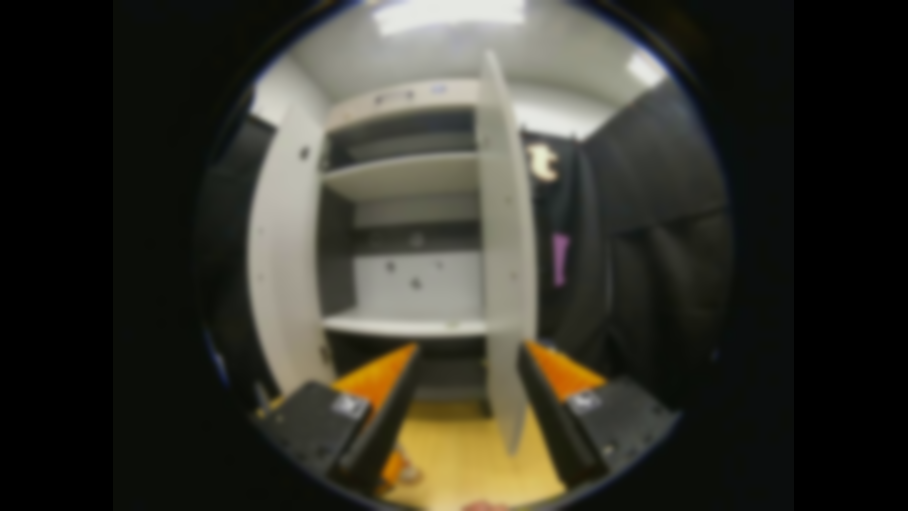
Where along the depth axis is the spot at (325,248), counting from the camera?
around 57.5 cm

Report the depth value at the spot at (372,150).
around 62.2 cm

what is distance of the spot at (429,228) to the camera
around 79.6 cm

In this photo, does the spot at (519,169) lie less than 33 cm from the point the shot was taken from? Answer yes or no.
yes

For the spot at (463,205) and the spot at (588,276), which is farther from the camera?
the spot at (588,276)

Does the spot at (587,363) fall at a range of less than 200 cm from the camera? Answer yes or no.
yes

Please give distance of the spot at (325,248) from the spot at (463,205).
around 51.2 cm

